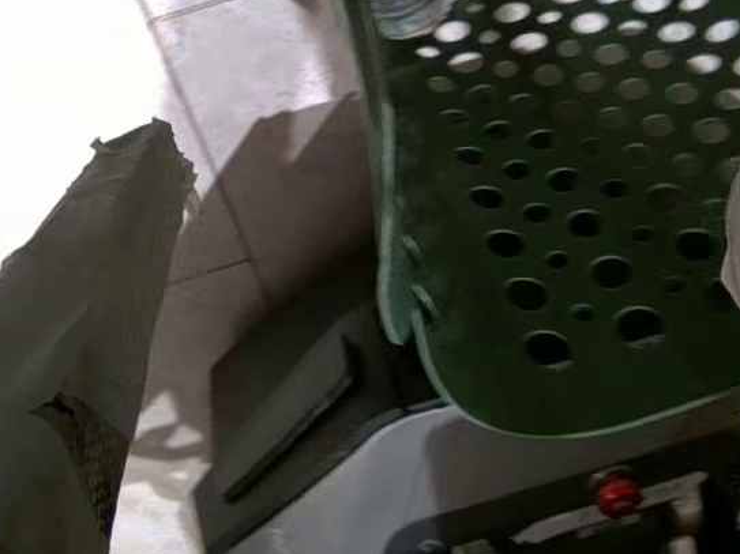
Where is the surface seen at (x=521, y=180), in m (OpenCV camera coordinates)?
(0.075, -0.049, 0.440)

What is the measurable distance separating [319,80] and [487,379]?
285 millimetres

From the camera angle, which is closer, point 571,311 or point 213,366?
point 571,311

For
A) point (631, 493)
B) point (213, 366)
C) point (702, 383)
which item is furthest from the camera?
point (213, 366)

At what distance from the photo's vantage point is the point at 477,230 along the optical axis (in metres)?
0.42

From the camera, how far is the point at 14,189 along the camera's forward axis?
0.57 m

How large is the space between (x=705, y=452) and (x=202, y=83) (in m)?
0.37

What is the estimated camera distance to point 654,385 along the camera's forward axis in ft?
1.16

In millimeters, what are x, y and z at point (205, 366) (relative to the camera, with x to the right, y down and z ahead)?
(-130, 69, 699)

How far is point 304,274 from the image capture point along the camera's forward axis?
2.177ft

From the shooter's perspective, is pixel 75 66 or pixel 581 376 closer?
pixel 581 376

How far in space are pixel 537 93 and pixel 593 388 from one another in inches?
7.56

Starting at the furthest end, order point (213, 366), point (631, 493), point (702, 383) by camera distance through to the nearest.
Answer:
point (213, 366), point (631, 493), point (702, 383)

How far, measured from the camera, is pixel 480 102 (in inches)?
19.07

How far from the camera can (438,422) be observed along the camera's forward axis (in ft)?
1.42

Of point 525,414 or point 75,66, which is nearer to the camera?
point 525,414

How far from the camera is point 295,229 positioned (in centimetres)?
63.7

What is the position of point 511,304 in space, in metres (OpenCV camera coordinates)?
(0.064, 0.012, 0.404)

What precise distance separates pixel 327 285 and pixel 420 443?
0.23 meters

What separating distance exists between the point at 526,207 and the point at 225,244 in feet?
0.90

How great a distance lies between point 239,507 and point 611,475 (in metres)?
0.21

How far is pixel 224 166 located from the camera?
0.59m

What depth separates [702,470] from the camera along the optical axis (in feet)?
1.74
